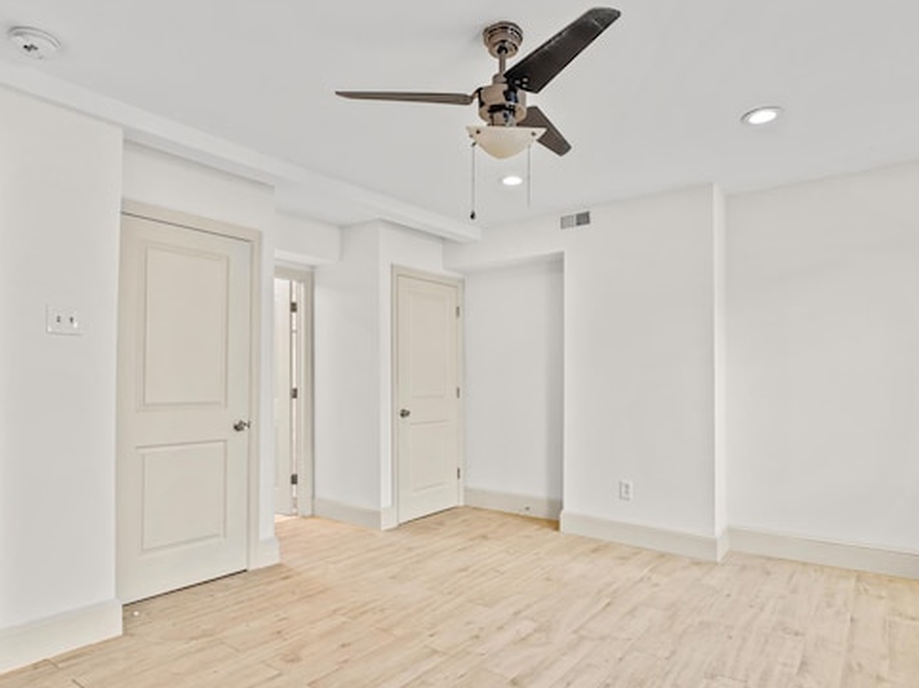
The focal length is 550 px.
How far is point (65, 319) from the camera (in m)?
2.49
